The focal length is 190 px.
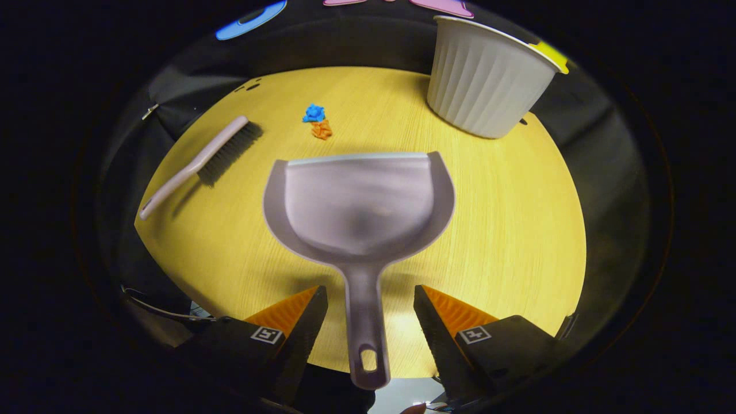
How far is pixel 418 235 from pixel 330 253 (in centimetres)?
9.1

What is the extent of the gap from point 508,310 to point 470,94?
31.7 centimetres

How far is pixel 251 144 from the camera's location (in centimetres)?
25.4

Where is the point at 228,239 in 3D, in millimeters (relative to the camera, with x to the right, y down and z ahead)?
(-187, 42, 189)

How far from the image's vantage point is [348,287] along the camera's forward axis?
0.14m

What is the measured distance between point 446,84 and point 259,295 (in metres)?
0.40

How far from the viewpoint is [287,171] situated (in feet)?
0.68

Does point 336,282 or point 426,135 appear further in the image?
point 426,135

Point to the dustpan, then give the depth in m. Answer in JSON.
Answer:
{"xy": [359, 210], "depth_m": 0.196}

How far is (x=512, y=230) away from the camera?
0.18m

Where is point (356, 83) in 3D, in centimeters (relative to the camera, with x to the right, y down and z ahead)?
(-2.9, -33.4, 32.6)

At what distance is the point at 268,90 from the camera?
35.6cm

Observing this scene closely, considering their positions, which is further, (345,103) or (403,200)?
(345,103)

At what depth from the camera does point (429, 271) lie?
6.67 inches

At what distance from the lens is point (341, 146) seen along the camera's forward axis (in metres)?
0.24

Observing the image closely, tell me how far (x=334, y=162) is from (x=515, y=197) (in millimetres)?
249

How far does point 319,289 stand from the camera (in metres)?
0.13
